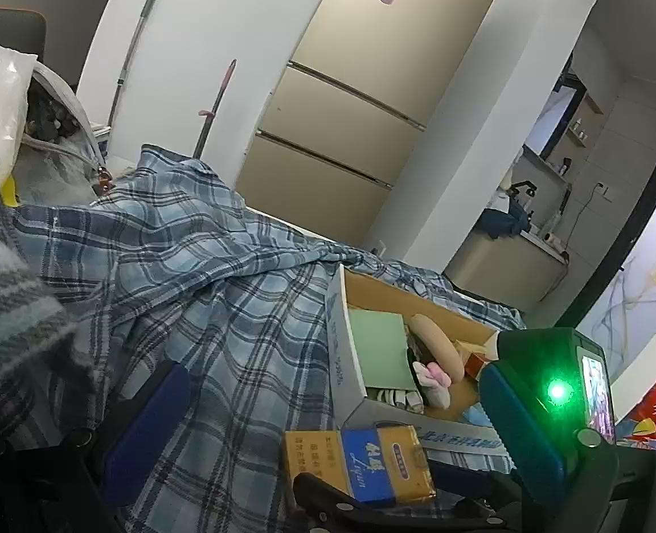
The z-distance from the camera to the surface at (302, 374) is 26.5 cm.
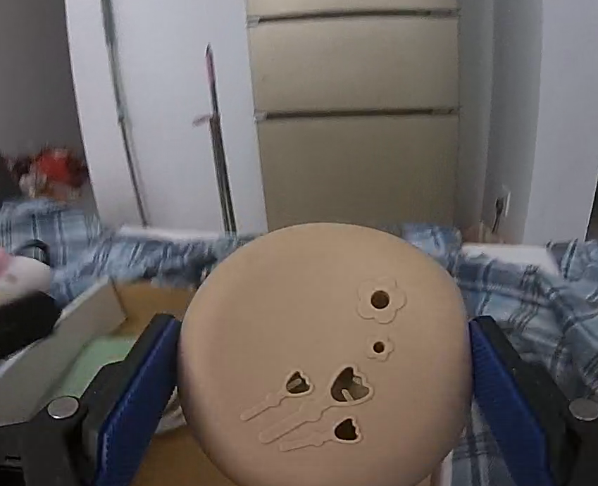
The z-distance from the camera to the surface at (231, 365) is 10.5 cm.
